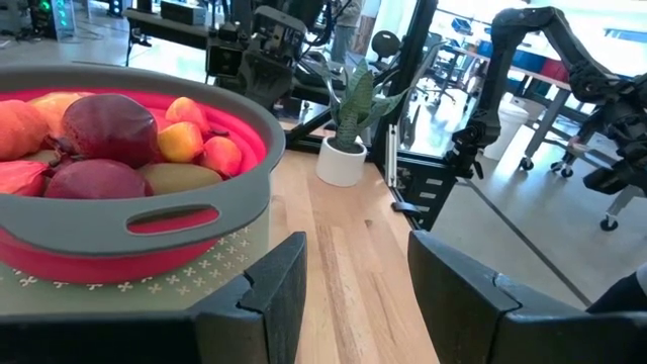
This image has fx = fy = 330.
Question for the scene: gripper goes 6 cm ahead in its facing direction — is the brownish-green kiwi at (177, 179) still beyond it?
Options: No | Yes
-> Yes
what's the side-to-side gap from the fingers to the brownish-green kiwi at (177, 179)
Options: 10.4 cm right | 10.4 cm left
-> 10.4 cm left
